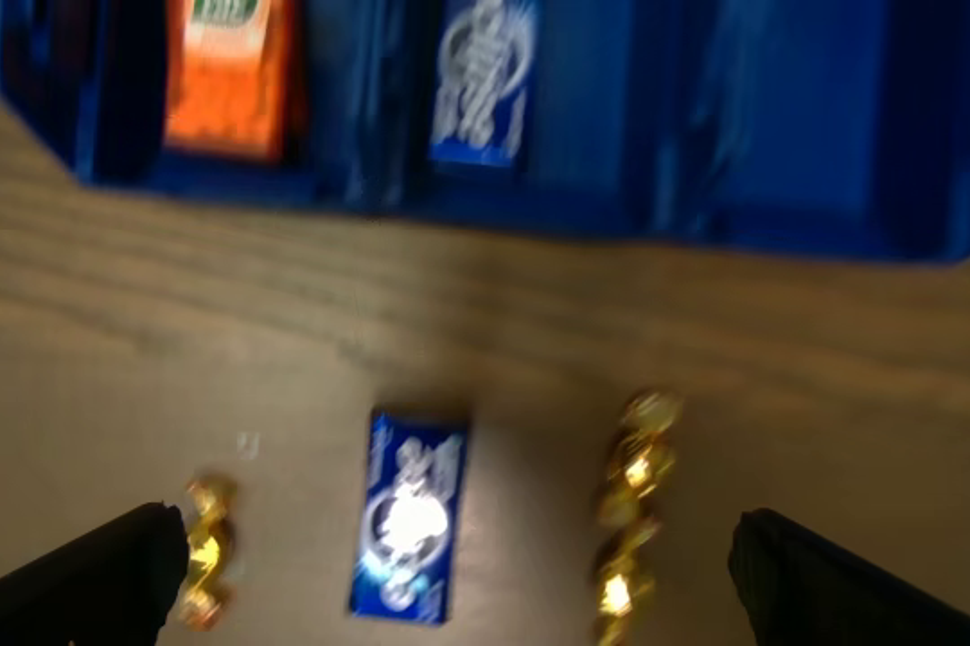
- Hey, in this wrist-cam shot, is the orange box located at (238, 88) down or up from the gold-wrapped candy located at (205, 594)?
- up
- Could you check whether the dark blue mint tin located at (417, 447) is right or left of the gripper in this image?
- left
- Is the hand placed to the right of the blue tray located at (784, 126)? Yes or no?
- no
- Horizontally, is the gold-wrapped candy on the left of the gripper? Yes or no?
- yes
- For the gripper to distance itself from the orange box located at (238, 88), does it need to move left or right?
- right
